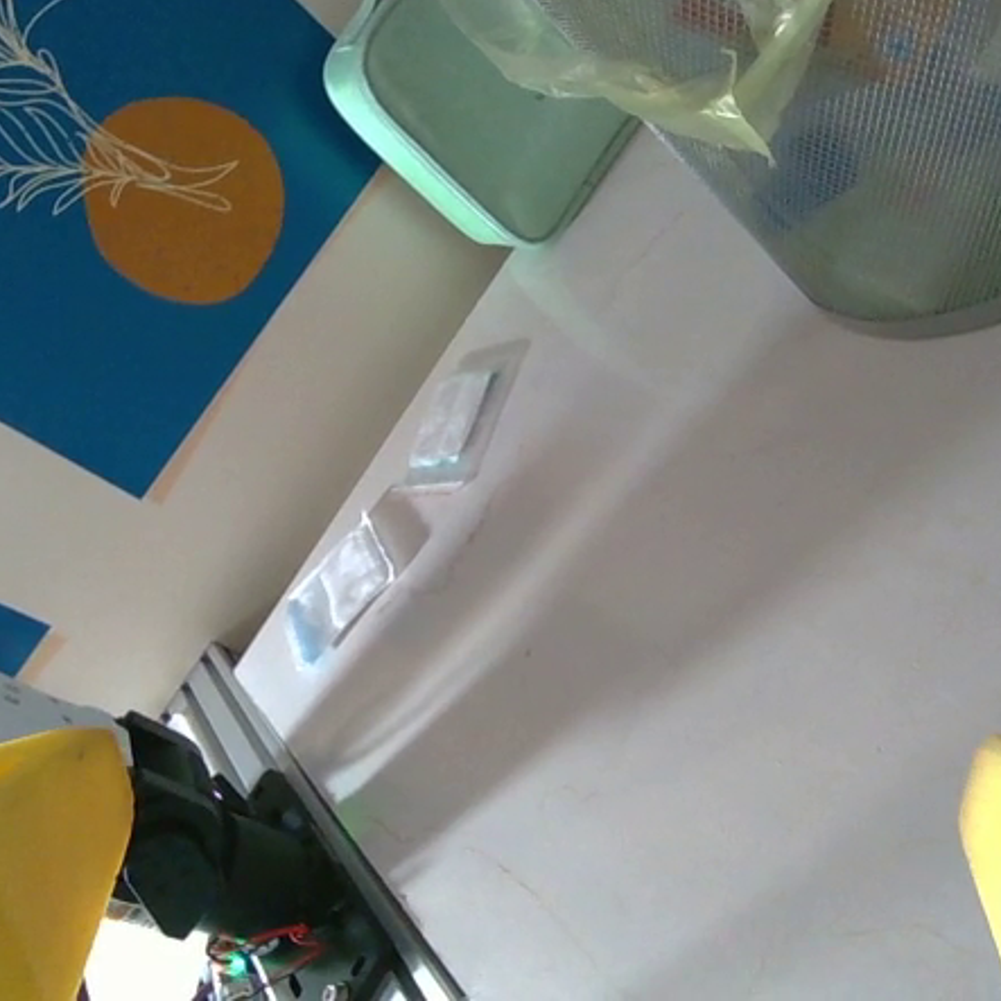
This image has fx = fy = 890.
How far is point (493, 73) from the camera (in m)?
0.695
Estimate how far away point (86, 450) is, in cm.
70.8
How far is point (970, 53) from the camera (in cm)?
32.5
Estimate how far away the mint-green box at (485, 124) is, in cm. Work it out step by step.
Real size ≈ 23.2 cm
Opposite edges: (354, 16), (582, 204)
Apparent size = √((582 - 354)² + (204 - 16)²) = 296 px
Distance = focal length · real size / apparent size = 890 · 23.2 / 296 = 69.8 cm
